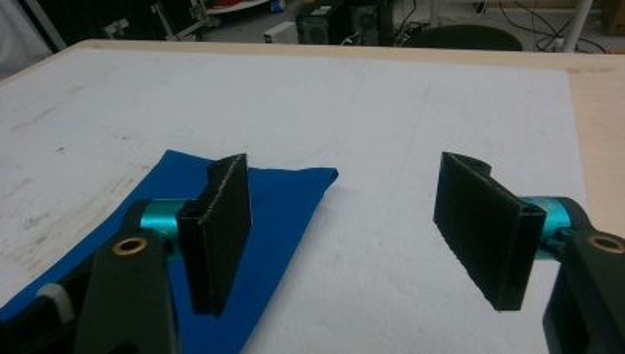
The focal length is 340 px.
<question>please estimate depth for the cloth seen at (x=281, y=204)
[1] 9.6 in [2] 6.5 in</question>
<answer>[1] 9.6 in</answer>
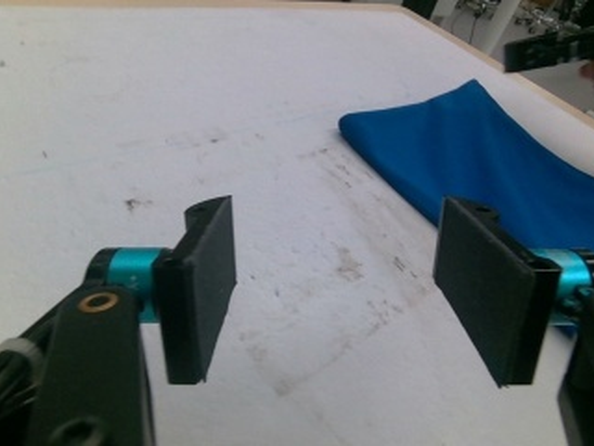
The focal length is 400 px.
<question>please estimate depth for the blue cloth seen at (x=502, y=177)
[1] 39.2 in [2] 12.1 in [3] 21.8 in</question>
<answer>[2] 12.1 in</answer>
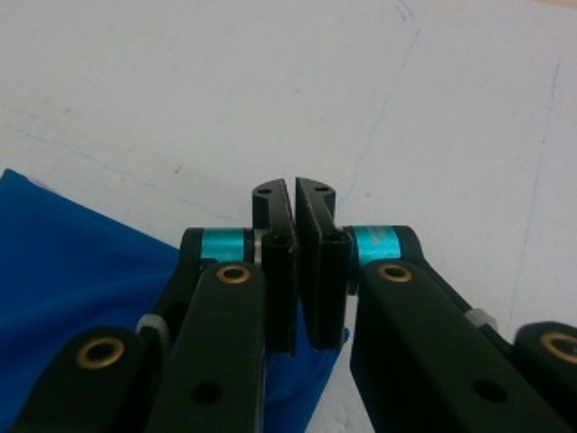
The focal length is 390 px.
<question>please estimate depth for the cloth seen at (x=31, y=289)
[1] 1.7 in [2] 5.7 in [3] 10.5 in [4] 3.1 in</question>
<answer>[2] 5.7 in</answer>
